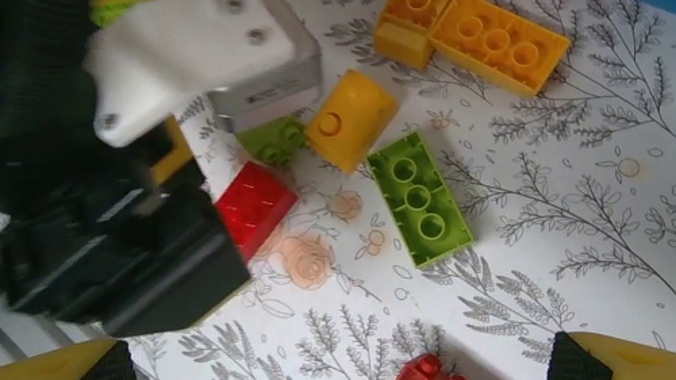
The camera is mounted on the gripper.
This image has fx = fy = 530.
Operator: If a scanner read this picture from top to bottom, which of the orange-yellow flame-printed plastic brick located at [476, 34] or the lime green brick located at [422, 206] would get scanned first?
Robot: the orange-yellow flame-printed plastic brick
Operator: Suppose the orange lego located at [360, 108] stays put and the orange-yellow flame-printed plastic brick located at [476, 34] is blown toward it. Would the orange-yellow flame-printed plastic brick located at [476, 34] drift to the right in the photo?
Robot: no
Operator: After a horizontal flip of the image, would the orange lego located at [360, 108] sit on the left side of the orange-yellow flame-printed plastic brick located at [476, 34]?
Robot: no
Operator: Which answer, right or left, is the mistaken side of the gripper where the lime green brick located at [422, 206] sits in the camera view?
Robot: left
